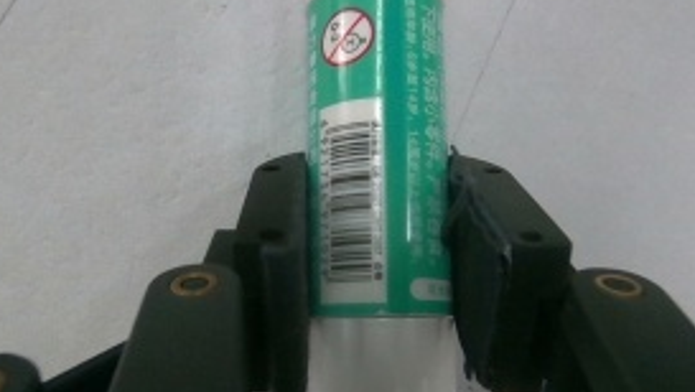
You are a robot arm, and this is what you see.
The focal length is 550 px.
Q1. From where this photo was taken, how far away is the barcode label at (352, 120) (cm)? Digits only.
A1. 9.0

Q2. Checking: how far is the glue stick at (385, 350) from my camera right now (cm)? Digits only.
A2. 8.5

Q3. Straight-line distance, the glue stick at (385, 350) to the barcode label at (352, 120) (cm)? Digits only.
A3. 3.7

